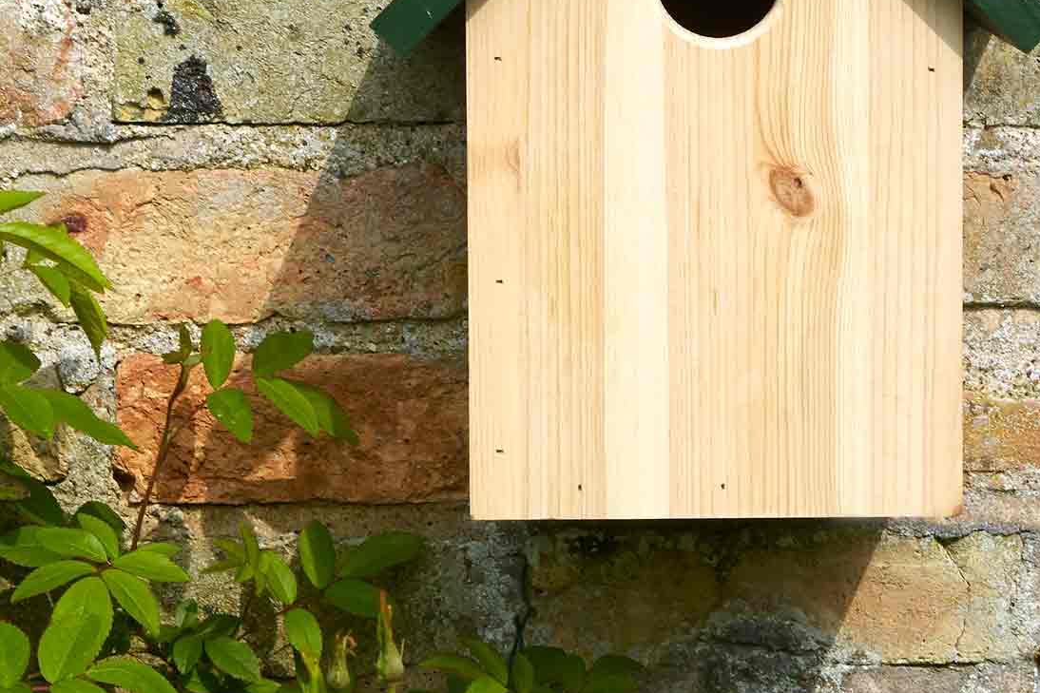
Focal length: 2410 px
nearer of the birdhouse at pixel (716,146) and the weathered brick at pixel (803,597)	the birdhouse
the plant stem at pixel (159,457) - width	0.4 centimeters
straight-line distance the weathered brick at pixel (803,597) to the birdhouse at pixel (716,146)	23.9 centimeters
